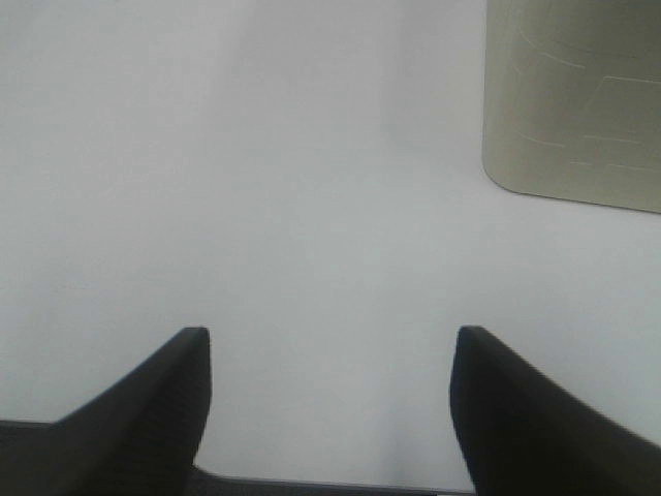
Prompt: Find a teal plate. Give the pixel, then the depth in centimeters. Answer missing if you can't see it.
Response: missing

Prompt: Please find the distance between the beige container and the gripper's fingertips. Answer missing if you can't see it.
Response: 27.8cm

